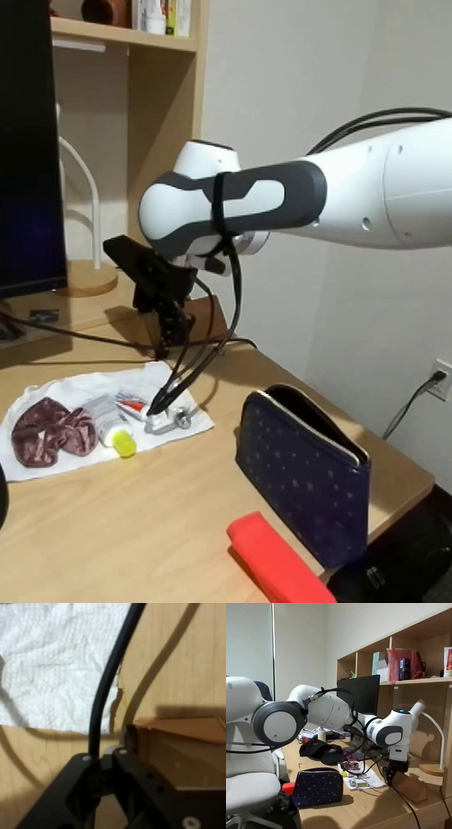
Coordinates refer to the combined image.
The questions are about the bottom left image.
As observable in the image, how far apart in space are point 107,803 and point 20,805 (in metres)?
0.063

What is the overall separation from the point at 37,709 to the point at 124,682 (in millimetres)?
61

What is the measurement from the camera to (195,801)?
86 millimetres

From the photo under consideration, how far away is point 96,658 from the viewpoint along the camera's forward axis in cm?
15.5

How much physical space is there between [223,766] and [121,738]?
72mm

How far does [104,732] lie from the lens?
0.164 metres

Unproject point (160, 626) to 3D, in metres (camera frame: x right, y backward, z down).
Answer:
(0.033, -0.156, -0.061)

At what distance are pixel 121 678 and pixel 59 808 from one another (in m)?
0.100

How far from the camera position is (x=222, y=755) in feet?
0.425

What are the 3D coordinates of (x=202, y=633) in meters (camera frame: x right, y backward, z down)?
(0.064, -0.158, -0.059)

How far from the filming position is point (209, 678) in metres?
0.165

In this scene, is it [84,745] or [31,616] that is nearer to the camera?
[31,616]

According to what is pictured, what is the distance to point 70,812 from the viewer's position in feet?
0.281

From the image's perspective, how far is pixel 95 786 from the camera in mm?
117

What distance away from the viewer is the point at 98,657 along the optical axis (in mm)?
155
